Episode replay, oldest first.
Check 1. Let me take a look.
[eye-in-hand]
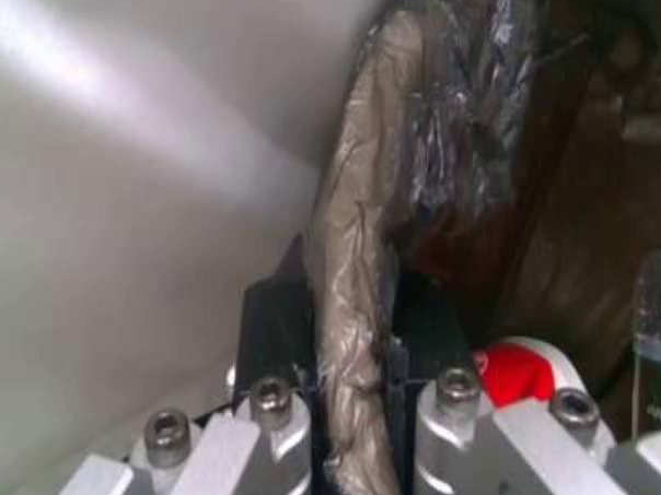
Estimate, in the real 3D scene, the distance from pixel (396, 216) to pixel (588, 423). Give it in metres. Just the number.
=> 0.053
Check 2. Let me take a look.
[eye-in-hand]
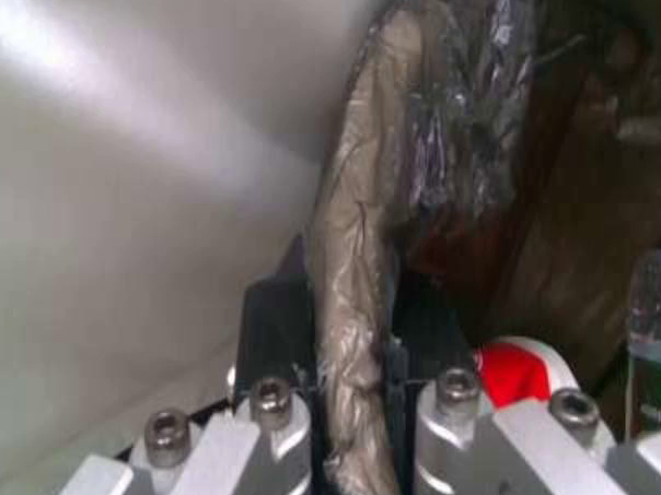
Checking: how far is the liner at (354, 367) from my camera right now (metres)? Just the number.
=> 0.104
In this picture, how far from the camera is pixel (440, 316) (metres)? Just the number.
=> 0.122
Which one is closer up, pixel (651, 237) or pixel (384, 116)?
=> pixel (384, 116)
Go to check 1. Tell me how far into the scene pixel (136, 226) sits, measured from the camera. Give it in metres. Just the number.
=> 0.159
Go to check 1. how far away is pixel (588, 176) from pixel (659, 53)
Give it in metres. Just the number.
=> 0.044
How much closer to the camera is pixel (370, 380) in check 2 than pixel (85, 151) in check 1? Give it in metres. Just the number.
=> 0.036
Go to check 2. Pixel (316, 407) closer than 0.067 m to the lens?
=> No
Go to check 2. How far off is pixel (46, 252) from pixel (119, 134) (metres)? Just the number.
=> 0.036
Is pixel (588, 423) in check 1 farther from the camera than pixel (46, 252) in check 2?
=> No
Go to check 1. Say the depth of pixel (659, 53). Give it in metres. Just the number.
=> 0.196
